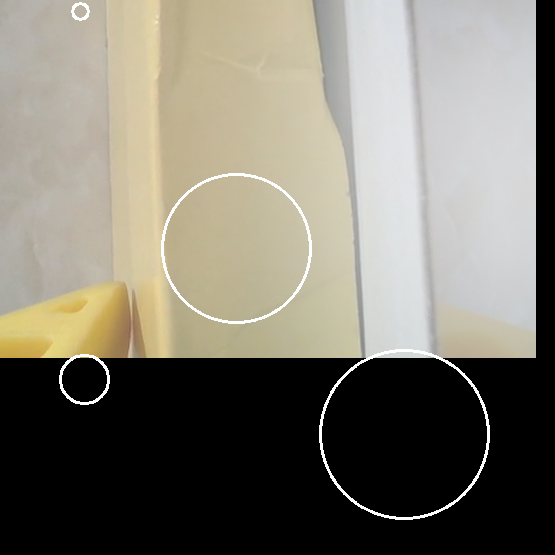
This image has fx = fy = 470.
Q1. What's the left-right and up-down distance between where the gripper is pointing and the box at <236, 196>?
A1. 1 mm to the left, then 36 mm up

